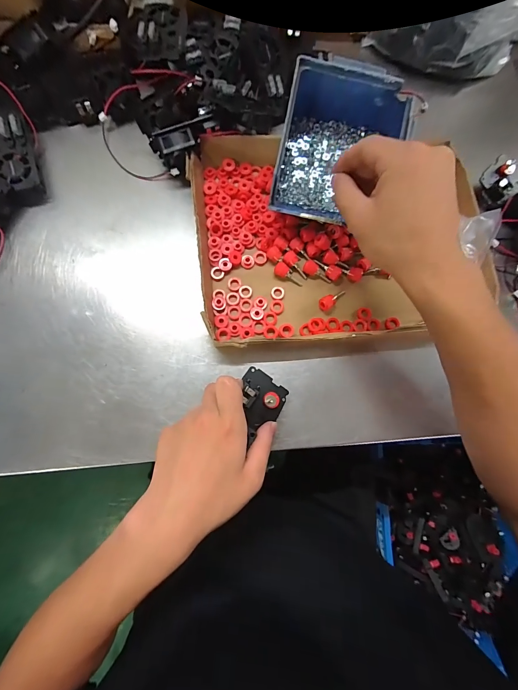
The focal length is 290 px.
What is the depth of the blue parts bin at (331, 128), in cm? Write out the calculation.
Endpoints: (361, 62), (328, 223)
Real size ≈ 17.3 cm
Apparent size = √((361 - 328)² + (223 - 62)²) = 164 px
Depth = focal length × real size / apparent size = 290 × 17.3 / 164 = 30.6 cm
